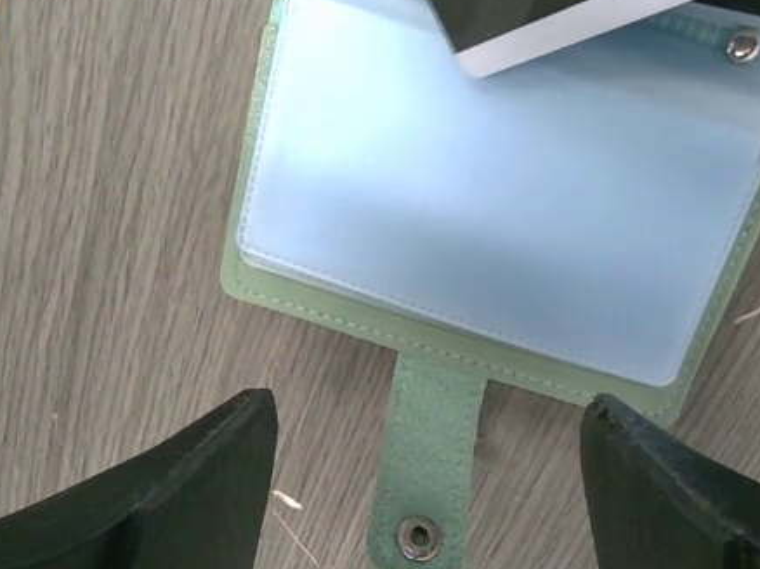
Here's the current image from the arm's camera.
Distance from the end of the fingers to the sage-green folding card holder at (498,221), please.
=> 0.040 m
